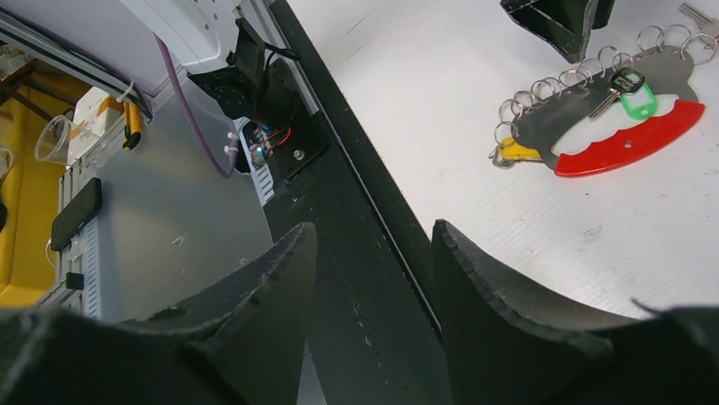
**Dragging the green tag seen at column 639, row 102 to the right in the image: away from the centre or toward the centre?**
away from the centre

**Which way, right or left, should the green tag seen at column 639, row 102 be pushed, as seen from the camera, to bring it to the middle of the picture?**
left

